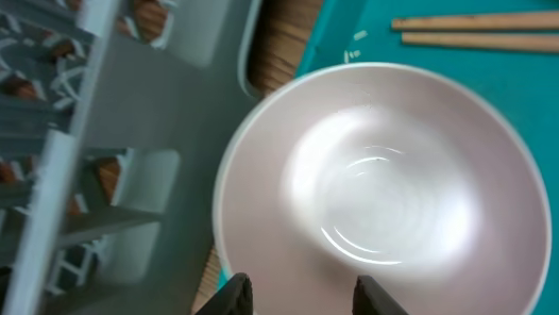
[request] What's the approach distance from the fingertips to the bowl at pixel (380, 184)? Round it.
[reply] 7 cm or so.
[request] Does the end effector have to travel left to line up with the bowl at pixel (380, 184)? Write 1 for yes and 0 for no.
[reply] 0
